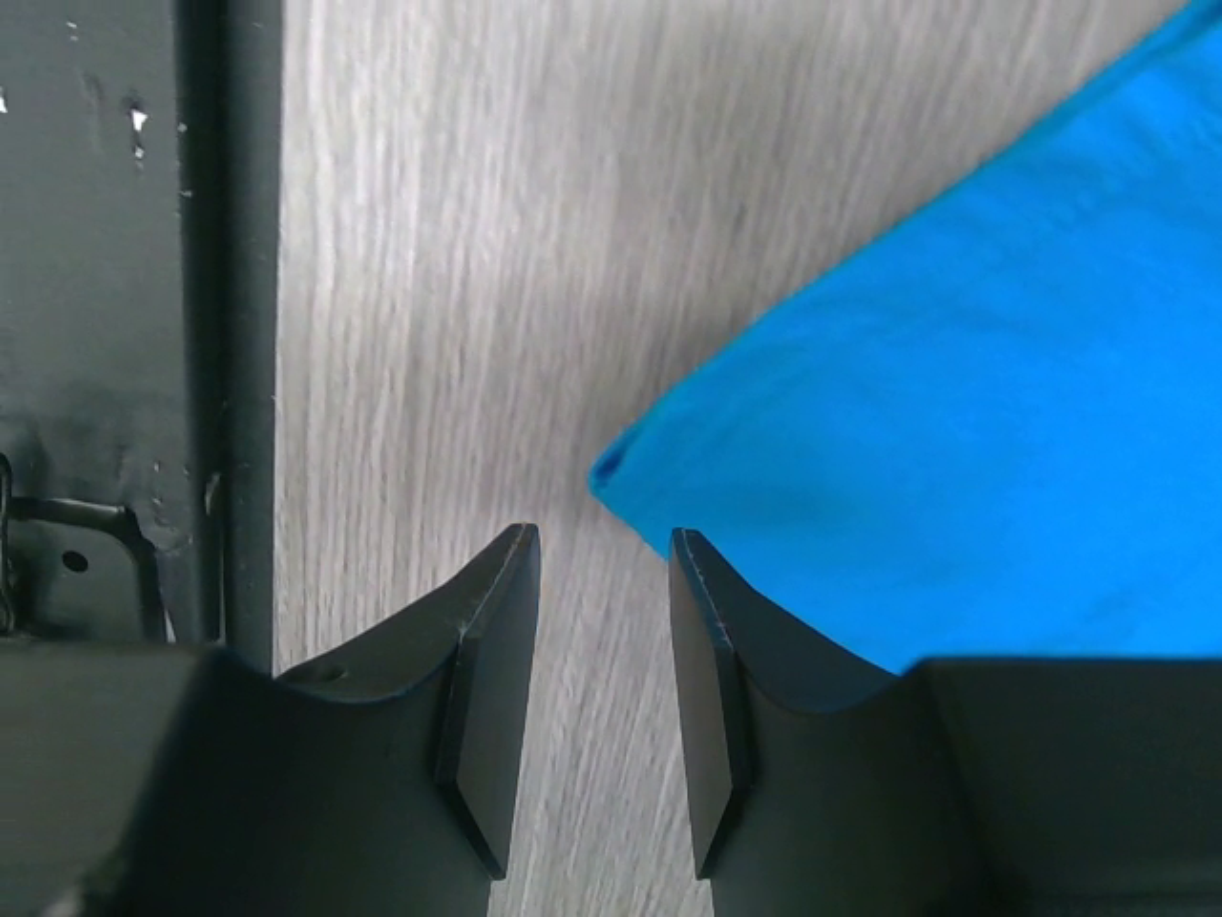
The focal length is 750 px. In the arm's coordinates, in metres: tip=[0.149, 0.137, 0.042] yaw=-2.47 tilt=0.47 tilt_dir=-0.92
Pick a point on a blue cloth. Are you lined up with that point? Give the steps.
Blue cloth: pixel (951, 453)
Going straight down, the gripper lands at: (601, 483)
Gap right in the image: about 0.082 m
Gap up in the image: about 0.008 m
Image right, in the arm's axes = (cos(yaw), sin(yaw)) = (cos(-2.47), sin(-2.47)) = (-0.783, -0.622)
Image up, in the arm's axes = (-sin(yaw), cos(yaw)) = (0.622, -0.783)
Move = gap right * image right + gap up * image up = 0.082 * (-0.783, -0.622) + 0.008 * (0.622, -0.783) = (-0.059, -0.057) m
Goal = tip + move = (0.149, 0.137) + (-0.059, -0.057) = (0.090, 0.080) m
Length of the move = sqrt((-0.059)^2 + (-0.057)^2) = 0.082 m
Lined up (within 0.02 m)? 0.082 >= 0.02, so no
